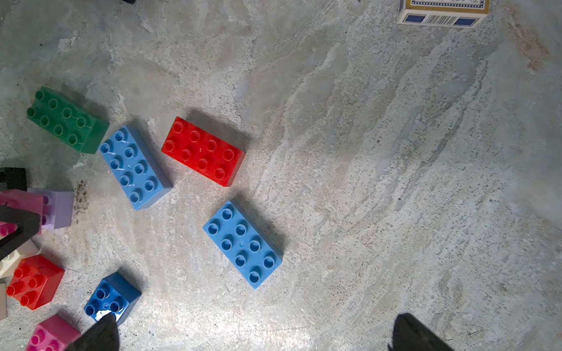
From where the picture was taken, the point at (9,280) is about 24.1 centimetres away.
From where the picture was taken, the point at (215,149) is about 22.0 centimetres away.
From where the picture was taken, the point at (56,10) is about 24.4 centimetres away.
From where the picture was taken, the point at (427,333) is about 8.8 centimetres away.
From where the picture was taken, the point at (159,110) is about 24.2 centimetres away.
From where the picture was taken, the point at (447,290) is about 23.2 centimetres away.
